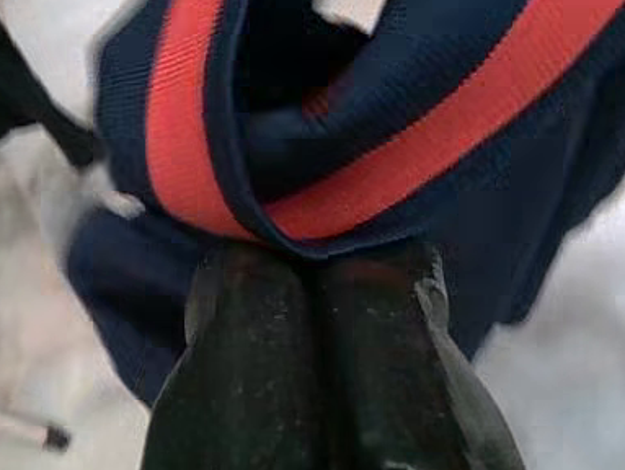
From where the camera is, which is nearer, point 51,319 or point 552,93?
point 552,93

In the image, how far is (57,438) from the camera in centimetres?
83.3

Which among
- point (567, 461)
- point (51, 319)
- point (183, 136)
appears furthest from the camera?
point (51, 319)

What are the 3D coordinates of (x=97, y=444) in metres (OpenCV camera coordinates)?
(-0.276, 0.269, 0.831)

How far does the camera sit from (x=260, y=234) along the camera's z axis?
0.248 feet

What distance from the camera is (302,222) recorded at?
3.13 inches

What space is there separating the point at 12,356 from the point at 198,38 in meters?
0.94

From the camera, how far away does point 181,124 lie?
7.2 cm

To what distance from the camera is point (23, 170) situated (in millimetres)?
976

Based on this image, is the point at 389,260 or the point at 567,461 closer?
the point at 389,260

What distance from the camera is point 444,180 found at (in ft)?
0.26

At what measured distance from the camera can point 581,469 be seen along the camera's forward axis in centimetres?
69.6

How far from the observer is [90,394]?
2.790 ft

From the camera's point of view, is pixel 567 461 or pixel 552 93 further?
pixel 567 461

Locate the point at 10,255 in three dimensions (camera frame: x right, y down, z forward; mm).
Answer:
(-443, 31, 937)

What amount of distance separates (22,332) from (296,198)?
0.92 m

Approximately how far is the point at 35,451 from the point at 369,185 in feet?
2.96

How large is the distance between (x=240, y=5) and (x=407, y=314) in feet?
0.12

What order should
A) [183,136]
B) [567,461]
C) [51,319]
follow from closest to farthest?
[183,136]
[567,461]
[51,319]

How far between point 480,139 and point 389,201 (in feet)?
0.04

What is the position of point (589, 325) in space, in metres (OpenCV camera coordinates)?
(0.296, 0.097, 0.733)

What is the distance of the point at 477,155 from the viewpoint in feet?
0.25

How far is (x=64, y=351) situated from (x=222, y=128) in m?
0.89
